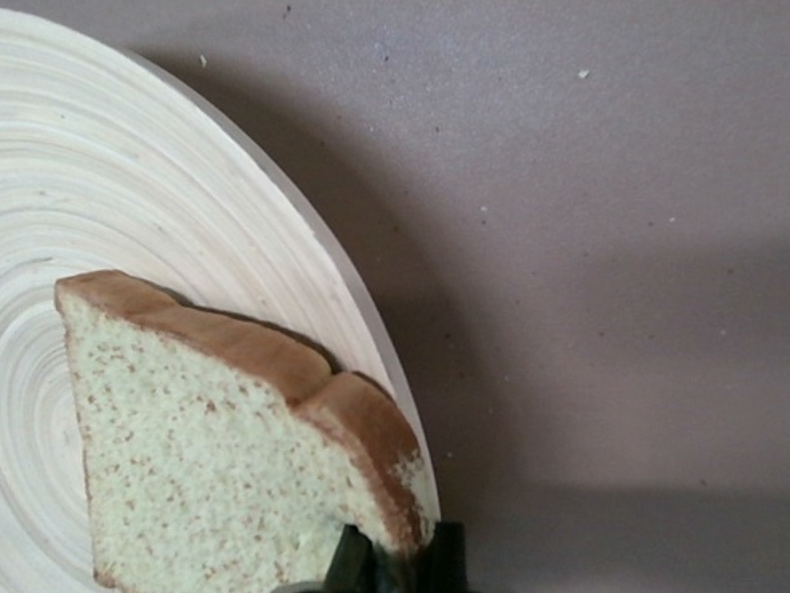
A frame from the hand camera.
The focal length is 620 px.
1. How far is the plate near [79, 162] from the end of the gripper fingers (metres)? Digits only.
0.148
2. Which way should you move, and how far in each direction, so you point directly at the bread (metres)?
left by 0.044, then up by 0.029
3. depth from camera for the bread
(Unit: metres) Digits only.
0.161
